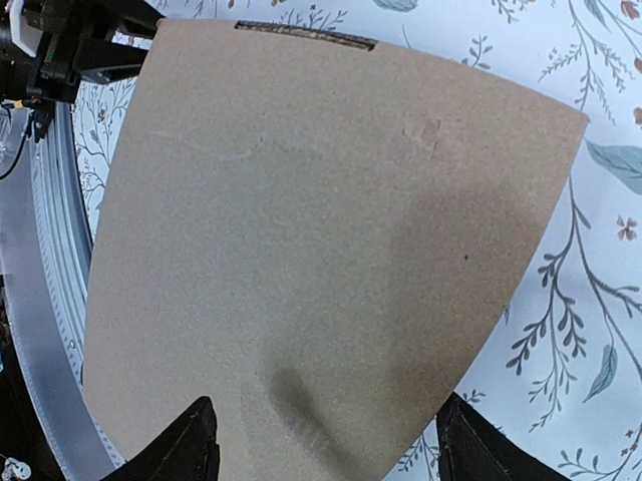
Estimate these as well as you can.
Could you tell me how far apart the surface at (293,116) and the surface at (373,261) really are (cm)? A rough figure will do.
5 cm

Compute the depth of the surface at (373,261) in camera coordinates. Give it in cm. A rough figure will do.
9 cm

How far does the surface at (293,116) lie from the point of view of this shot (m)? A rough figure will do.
0.10 m

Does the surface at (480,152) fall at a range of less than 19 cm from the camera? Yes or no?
yes

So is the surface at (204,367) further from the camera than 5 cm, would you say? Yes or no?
yes

